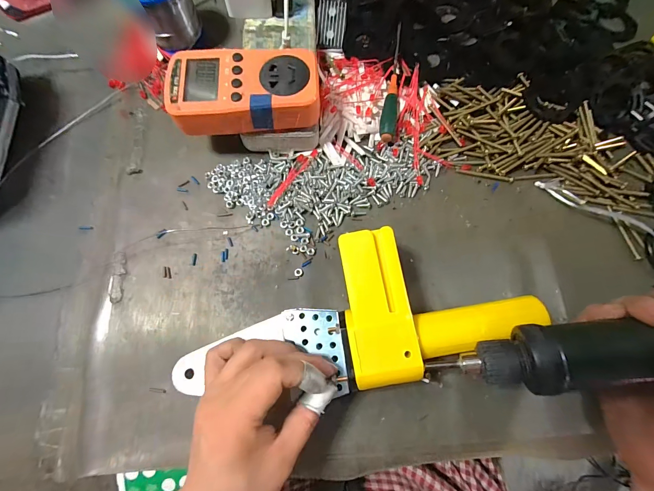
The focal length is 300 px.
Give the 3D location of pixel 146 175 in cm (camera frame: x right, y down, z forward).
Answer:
(-17.8, -6.9, 30.0)

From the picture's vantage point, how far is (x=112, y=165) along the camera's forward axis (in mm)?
299

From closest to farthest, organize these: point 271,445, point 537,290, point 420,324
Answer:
point 271,445, point 420,324, point 537,290

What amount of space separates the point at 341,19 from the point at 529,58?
0.210m

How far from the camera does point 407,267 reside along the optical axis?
278mm

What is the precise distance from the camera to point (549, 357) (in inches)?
7.05

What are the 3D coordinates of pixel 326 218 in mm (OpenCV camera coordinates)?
(-1, -25, 288)

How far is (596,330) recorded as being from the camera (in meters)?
0.189

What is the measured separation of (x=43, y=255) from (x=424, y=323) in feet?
1.092

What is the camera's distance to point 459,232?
294mm

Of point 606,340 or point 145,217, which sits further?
point 145,217

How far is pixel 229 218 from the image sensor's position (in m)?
0.291

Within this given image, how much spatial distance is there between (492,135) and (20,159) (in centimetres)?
46.8

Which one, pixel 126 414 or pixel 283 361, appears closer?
pixel 283 361

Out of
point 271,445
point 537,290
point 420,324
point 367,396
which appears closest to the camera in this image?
point 271,445

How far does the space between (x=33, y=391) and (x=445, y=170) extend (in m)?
0.408

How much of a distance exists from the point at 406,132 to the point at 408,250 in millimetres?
126

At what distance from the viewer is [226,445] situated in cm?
16.6

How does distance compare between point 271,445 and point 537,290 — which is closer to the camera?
point 271,445

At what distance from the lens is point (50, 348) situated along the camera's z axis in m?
0.251

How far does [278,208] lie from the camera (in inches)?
11.39

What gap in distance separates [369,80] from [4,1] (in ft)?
1.335

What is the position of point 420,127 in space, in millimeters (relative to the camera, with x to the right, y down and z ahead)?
(97, -123, 316)
